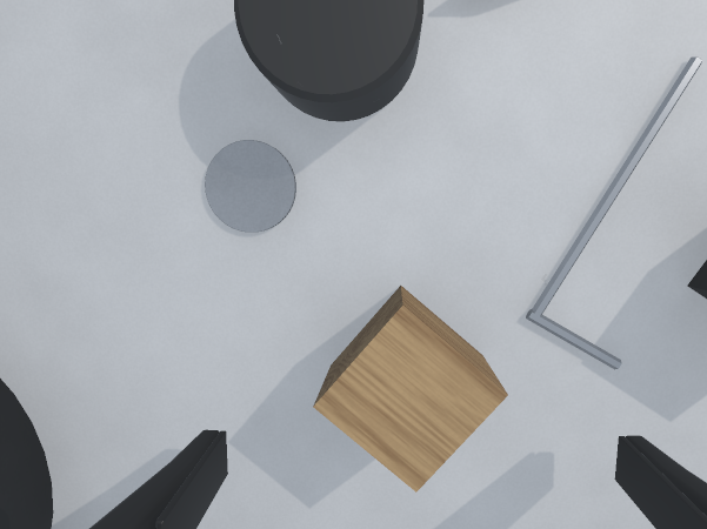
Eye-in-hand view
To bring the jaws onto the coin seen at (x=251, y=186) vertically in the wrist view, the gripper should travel 2.7 inches up.
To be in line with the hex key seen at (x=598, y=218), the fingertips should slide 1.9 inches to the right.
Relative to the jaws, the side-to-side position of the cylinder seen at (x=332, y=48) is 0.8 inches to the left.
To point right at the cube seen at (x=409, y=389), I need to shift 0.1 inches to the left and 0.9 inches up.
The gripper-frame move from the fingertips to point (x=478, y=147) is 0.6 inches to the right, 3.1 inches up and 0.8 inches forward.
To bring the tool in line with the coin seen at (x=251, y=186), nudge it left.
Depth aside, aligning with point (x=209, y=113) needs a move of 2.3 inches to the left and 3.5 inches up.
